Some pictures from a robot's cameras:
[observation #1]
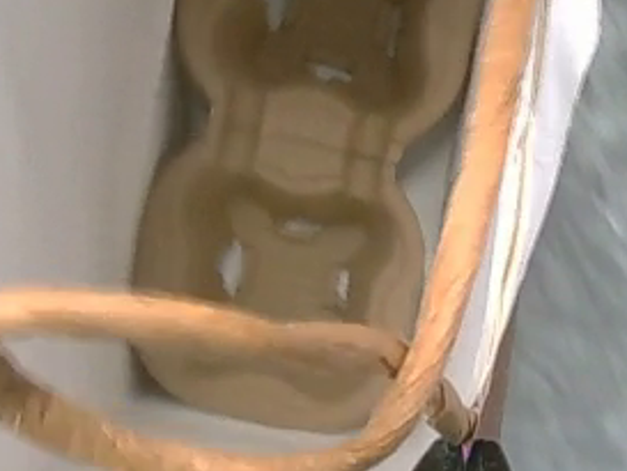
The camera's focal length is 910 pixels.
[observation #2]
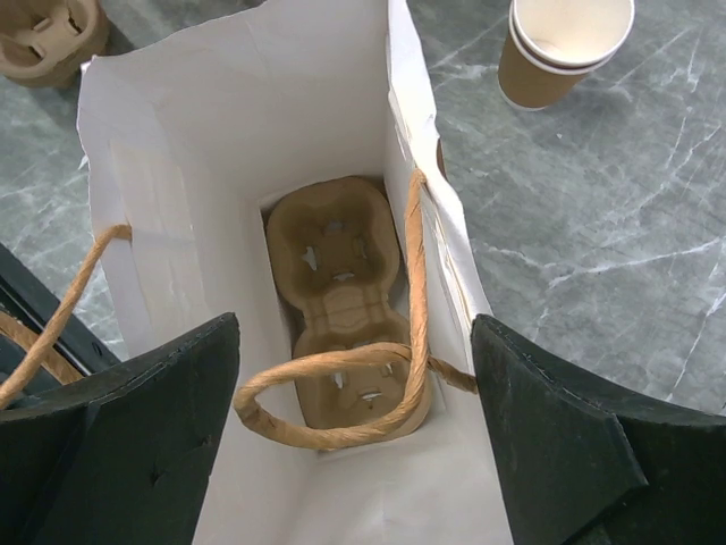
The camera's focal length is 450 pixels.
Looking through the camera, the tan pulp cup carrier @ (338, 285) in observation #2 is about 0.397 m away.
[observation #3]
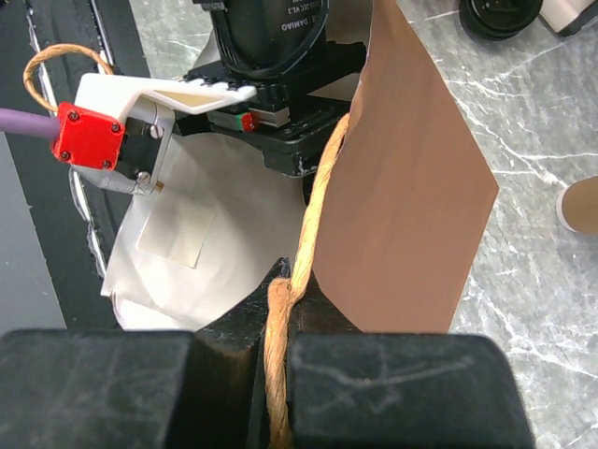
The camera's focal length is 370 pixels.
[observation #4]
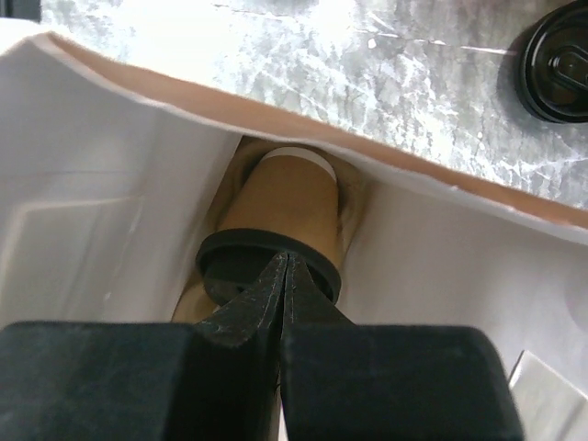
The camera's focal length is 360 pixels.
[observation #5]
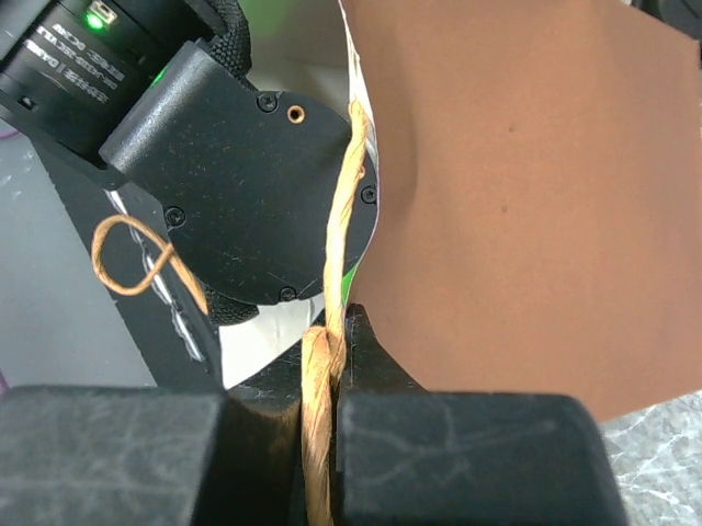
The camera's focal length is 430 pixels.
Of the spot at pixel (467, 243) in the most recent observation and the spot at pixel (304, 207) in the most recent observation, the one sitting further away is the spot at pixel (467, 243) in the most recent observation.
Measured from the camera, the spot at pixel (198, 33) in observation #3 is 0.411 m away.
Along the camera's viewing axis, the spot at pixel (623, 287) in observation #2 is 0.405 m out.
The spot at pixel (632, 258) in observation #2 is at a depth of 0.408 m.
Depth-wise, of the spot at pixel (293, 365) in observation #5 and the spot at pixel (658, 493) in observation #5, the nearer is the spot at pixel (293, 365) in observation #5.
